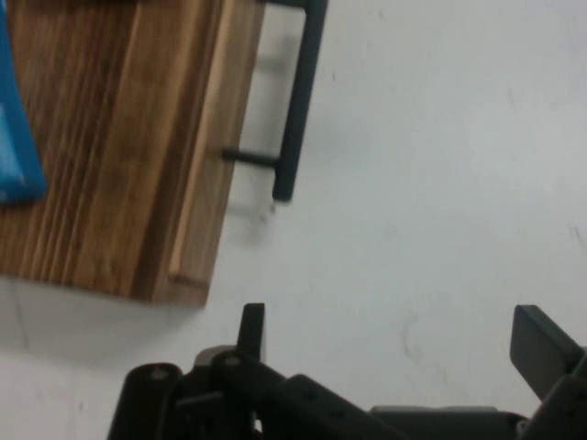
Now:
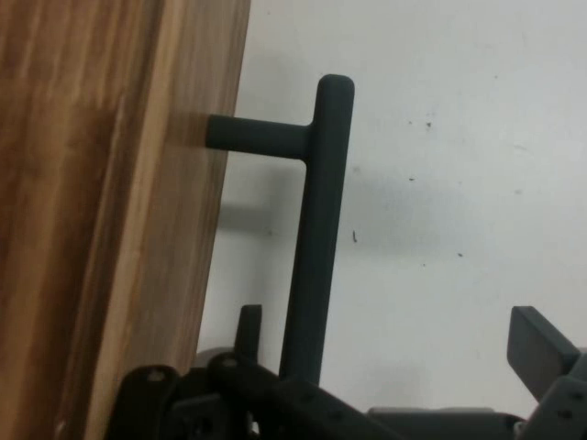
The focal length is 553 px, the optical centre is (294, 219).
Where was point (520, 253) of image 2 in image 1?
[426, 93]
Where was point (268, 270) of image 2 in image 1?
[279, 98]
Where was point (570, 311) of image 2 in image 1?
[452, 125]
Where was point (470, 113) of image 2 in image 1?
[404, 13]
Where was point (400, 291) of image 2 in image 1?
[355, 112]
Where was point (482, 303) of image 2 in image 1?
[402, 120]
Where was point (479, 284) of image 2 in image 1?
[401, 109]
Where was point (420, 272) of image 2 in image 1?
[368, 102]
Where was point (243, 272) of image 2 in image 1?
[264, 99]
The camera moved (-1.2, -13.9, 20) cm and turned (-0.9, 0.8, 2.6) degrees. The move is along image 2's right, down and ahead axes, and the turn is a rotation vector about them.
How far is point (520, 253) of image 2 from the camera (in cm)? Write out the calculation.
In image 1: (426, 93)
Lens distortion: small
Corrected for the turn = (426, 93) rotated by (0.9, -0.8, -2.6) degrees = (412, 79)
Parallax in y = 79 - 253 = -174 px
Pixels from centre = 79 - 219 = -140 px
Depth = (focal length * move down - pixels from centre * move ahead) / parallax = (553 * (-13.9) - (-140) * 20) / (-174) = (-7686.7 - (-2800)) / (-174) = -4886.7 / (-174) = 28.1 cm
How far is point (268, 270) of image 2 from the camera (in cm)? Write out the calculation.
In image 1: (279, 98)
Lens distortion: small
Corrected for the turn = (279, 98) rotated by (0.9, -0.8, -2.6) degrees = (266, 90)
Parallax in y = 90 - 270 = -180 px
Pixels from centre = 90 - 219 = -129 px
Depth = (focal length * move down - pixels from centre * move ahead) / parallax = (553 * (-13.9) - (-129) * 20) / (-180) = (-7686.7 - (-2580)) / (-180) = -5106.7 / (-180) = 28.4 cm
